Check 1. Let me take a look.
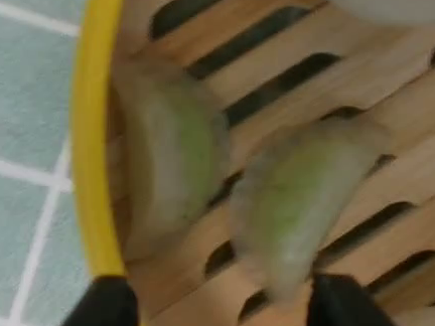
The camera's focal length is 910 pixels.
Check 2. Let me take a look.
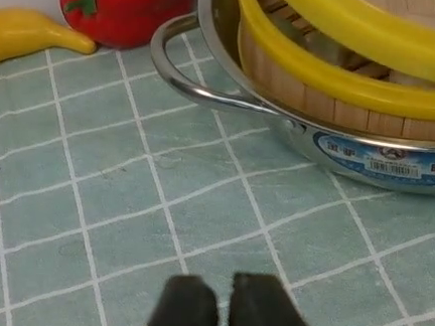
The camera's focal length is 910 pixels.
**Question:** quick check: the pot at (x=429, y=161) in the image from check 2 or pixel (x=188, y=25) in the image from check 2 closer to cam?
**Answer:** the pot at (x=429, y=161) in the image from check 2

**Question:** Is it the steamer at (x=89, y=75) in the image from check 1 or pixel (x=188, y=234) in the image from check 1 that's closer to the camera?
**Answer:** the steamer at (x=89, y=75) in the image from check 1

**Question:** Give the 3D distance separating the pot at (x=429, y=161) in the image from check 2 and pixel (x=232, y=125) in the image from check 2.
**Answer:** roughly 153 mm

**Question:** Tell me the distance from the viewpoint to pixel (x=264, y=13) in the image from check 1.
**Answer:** roughly 224 mm

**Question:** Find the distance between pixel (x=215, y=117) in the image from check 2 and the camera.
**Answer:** roughly 566 mm

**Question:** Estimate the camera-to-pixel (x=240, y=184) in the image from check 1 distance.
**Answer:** roughly 227 mm

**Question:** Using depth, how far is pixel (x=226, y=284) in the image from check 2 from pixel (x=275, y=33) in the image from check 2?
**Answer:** roughly 133 mm

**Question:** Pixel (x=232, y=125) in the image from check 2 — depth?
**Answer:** roughly 560 mm

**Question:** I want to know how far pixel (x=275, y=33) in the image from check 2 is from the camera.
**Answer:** roughly 473 mm

